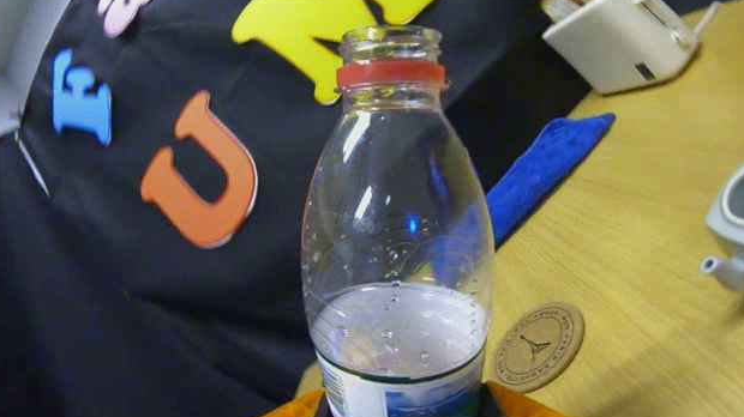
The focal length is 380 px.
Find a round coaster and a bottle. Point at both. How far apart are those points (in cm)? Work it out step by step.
Round coaster: pixel (535, 351), depth ≈ 25.9 cm
Bottle: pixel (396, 255), depth ≈ 9.4 cm
Offset in the image plane ≈ 13.4 cm
Depth offset = 25.9 - 9.4 = 16.5 cm
Distance = √(offset in the image plane² + depth offset²) = √(13.4² + 16.5²) = 21.3 cm
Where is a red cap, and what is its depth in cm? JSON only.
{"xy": [418, 72], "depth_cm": 9.2}
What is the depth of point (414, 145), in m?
0.095
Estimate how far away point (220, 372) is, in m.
0.764
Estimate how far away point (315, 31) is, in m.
0.565
